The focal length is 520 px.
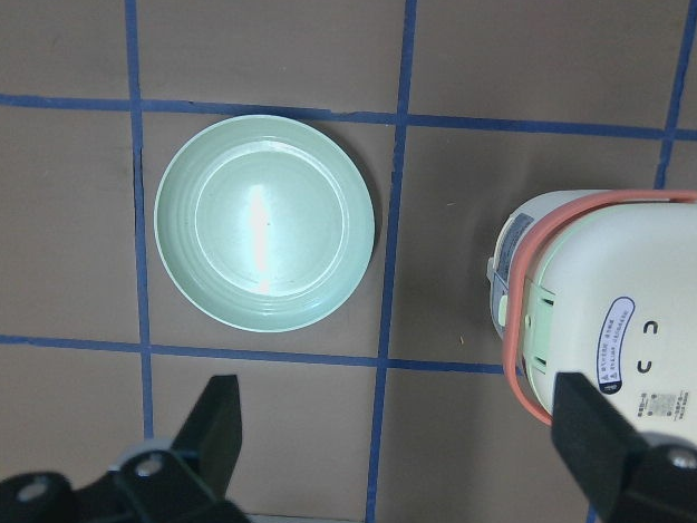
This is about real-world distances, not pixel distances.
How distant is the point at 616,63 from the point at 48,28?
51.0cm

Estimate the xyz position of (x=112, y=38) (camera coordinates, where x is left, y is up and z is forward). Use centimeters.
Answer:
(21.3, 20.1, 46.5)

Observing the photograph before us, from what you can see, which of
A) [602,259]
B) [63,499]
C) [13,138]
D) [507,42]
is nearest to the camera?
[63,499]

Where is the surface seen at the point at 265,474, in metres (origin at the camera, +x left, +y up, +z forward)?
(0.085, -0.221, 0.536)

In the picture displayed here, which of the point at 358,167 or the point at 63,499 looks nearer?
the point at 63,499

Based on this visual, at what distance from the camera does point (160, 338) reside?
1.688 feet

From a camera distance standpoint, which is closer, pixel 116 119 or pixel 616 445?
pixel 616 445

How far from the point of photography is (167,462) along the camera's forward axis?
10.0 cm

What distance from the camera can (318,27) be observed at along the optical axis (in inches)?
17.99

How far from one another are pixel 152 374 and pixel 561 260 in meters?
0.404

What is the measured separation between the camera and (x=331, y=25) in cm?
45.6

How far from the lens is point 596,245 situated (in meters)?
0.306

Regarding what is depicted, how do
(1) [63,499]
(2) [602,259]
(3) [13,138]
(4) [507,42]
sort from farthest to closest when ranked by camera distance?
(3) [13,138] → (4) [507,42] → (2) [602,259] → (1) [63,499]

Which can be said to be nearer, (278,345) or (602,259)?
(602,259)

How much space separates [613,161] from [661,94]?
0.231 feet

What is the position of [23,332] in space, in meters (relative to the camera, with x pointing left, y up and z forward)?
(0.325, -0.071, 0.518)

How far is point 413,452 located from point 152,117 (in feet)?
1.355

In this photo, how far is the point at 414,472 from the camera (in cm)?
53.0

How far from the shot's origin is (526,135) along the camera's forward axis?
0.468 meters

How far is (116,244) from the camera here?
499mm

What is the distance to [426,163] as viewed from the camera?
0.475 m

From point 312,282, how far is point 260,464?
20.1 cm

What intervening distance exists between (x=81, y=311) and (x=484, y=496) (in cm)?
44.9
